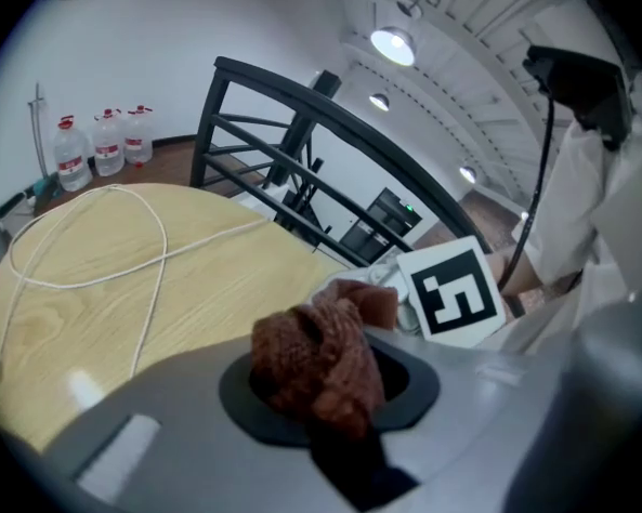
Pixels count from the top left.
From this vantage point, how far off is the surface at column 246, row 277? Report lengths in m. 0.216 metres
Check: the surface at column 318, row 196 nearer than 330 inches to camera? yes
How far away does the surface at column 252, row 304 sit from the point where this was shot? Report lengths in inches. 7.8 inches
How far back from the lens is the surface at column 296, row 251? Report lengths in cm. 30.1 centimetres
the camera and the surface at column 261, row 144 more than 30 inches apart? no
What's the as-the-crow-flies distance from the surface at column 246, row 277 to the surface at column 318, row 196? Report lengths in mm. 3656 millimetres
